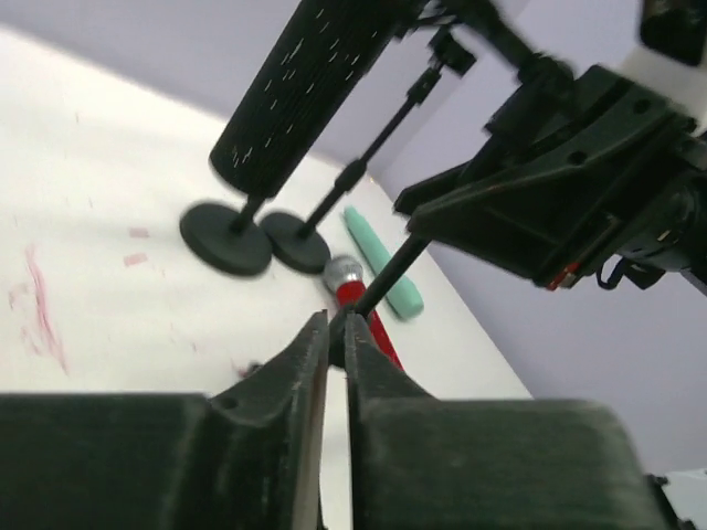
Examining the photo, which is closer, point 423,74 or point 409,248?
point 409,248

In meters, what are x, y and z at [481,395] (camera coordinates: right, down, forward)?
(0.184, 0.186, 0.637)

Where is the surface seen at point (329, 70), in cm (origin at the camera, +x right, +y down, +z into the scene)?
(-1.2, -8.9, 19.2)

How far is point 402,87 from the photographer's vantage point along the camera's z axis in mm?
878

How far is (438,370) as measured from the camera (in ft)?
1.997

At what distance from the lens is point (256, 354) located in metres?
0.410

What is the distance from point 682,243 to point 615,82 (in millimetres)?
107

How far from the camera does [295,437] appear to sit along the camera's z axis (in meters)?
0.083

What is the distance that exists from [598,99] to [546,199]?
0.164 ft

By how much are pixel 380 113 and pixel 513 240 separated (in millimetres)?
754

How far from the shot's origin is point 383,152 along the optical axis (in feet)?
3.298

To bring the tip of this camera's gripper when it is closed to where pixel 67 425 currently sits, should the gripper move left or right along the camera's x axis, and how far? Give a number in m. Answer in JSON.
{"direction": "left", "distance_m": 0.016}

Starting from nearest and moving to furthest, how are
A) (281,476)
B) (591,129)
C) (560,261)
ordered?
(281,476) < (591,129) < (560,261)

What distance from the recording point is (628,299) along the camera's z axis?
71.9 centimetres

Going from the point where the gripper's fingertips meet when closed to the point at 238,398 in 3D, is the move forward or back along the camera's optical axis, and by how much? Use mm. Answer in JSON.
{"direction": "back", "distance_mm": 71}

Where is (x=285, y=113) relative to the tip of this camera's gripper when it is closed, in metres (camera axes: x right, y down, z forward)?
(-0.027, -0.092, 0.052)

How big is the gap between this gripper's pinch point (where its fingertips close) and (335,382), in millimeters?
321

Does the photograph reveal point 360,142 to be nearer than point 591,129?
No

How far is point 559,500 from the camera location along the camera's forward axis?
0.030 metres

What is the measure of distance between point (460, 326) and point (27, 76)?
2.269 feet

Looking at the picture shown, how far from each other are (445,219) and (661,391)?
2.262 ft

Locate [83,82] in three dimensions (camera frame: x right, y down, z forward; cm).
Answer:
(-33.9, -23.3, 53.1)

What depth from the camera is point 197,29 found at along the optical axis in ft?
2.000

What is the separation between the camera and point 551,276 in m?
0.221

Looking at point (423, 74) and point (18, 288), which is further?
point (423, 74)

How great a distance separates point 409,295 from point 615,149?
17.80 inches

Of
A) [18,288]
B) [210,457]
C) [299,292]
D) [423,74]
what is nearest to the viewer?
[210,457]
